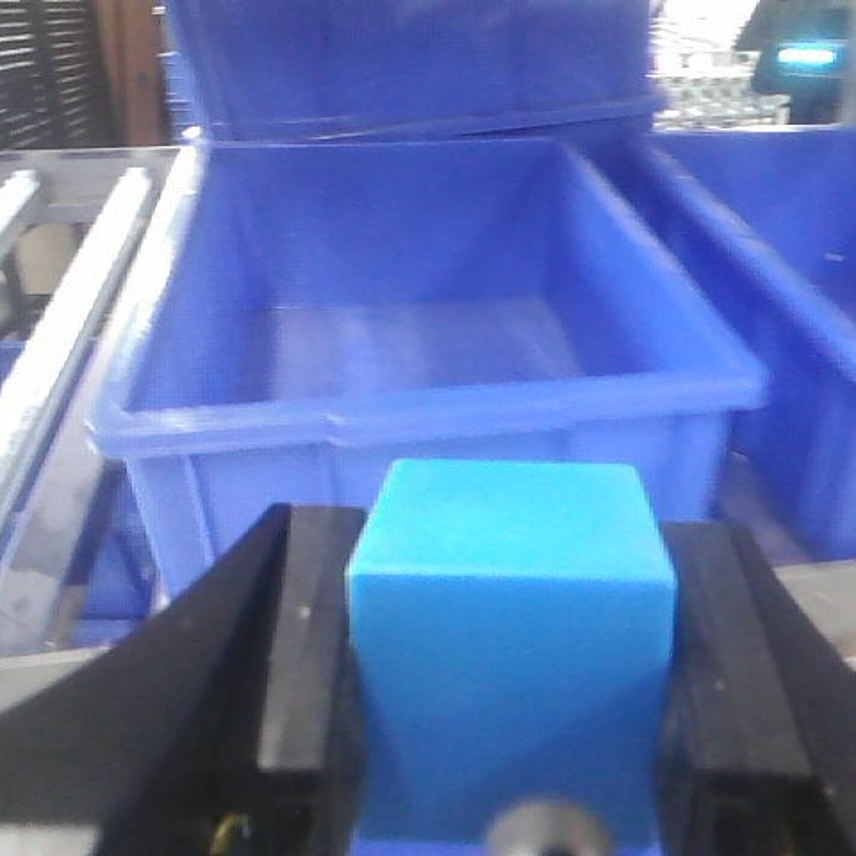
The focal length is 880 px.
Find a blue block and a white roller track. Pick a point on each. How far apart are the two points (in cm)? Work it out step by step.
Blue block: pixel (510, 687), depth ~ 9.7 cm
White roller track: pixel (24, 357), depth ~ 79.9 cm
Offset across the image ~ 41.6 cm
Depth offset = 79.9 - 9.7 = 70.2 cm
Distance = sqrt(offset across the image**2 + depth offset**2) = sqrt(41.6**2 + 70.2**2) = 81.6 cm
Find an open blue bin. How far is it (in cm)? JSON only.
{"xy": [432, 357], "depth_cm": 82.9}
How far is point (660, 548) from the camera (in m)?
0.10
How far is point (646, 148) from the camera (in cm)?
86.6
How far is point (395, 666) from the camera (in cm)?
9.6
